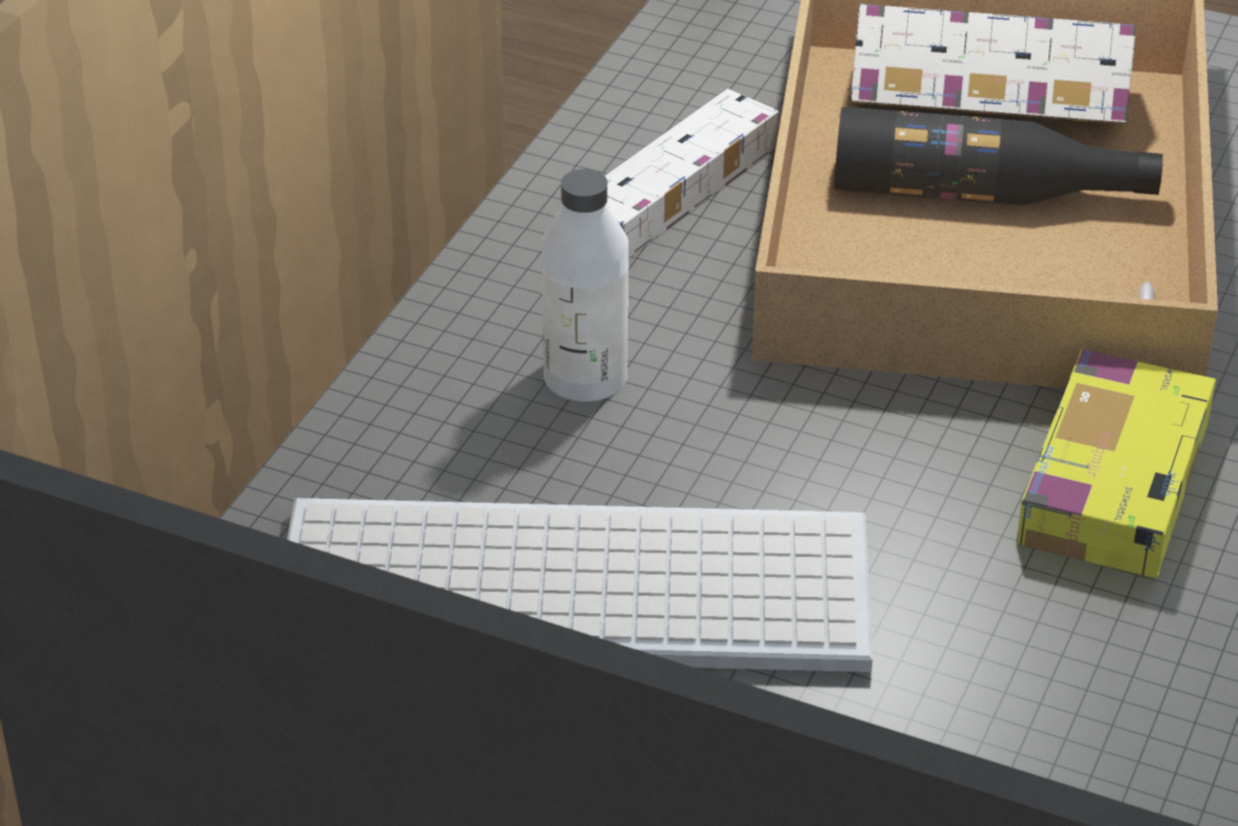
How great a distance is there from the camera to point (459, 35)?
96.13 inches

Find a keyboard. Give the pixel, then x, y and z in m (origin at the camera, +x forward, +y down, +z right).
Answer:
(633,573), at (1.671, 0.097, 0.009)

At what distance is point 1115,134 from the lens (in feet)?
6.751

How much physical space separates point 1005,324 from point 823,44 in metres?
0.423

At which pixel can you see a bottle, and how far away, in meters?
[584,293], 1.762 meters

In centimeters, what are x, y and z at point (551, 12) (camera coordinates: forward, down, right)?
(365.2, -53.3, -8.9)

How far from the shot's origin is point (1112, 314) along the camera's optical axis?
5.868ft

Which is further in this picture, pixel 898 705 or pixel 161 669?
pixel 898 705

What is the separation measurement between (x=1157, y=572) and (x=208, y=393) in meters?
0.823

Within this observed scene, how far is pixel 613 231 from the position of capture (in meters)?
1.755

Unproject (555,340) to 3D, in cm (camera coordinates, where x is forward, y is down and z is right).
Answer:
(179.7, -4.7, -4.1)

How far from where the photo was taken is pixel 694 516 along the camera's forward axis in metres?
1.708

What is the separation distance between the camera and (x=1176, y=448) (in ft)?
5.667

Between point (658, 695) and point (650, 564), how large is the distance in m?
0.359

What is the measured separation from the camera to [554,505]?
171.9 cm

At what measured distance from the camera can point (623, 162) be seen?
203.4 centimetres

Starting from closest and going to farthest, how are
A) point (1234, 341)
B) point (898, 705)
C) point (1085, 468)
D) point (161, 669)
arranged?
point (161, 669), point (898, 705), point (1085, 468), point (1234, 341)

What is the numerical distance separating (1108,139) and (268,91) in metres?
0.644

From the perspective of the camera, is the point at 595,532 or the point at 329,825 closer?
the point at 329,825
